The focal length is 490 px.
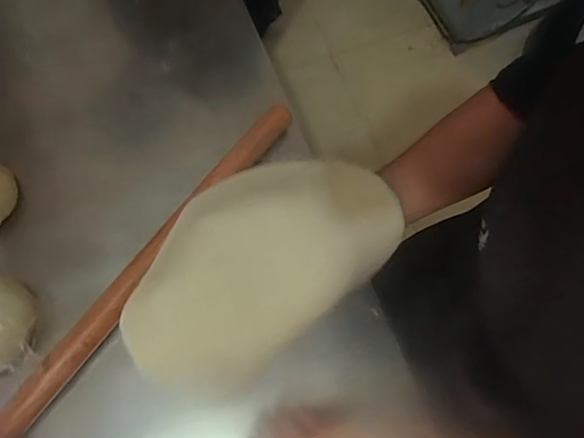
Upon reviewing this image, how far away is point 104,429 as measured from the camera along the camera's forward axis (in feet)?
1.700

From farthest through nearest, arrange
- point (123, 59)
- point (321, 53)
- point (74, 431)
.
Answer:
point (321, 53), point (123, 59), point (74, 431)

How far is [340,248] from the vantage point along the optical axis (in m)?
0.419

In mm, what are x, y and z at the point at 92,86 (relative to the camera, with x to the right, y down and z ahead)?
(-279, -186, 680)

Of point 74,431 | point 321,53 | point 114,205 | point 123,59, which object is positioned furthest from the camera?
point 321,53

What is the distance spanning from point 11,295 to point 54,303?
0.064 metres

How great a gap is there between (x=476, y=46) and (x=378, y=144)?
0.429m

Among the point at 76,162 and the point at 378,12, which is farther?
the point at 378,12

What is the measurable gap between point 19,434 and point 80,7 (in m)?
0.563

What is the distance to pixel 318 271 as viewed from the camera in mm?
415

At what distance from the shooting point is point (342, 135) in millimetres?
1610

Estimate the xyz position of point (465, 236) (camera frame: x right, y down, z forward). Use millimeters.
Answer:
(191, 20, 547)

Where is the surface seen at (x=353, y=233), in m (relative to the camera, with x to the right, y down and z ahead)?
(0.053, 0.013, 0.421)

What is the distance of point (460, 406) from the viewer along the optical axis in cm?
48.6

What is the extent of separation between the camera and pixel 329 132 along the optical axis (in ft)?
5.250

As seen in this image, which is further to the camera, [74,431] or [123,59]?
[123,59]

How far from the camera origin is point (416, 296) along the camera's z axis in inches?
21.50

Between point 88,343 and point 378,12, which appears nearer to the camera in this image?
point 88,343

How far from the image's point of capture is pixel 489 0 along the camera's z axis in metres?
1.460

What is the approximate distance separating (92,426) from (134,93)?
0.436 metres

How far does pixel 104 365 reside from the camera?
0.525 metres

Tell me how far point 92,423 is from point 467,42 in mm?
1497

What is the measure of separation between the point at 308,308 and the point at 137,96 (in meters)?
0.442
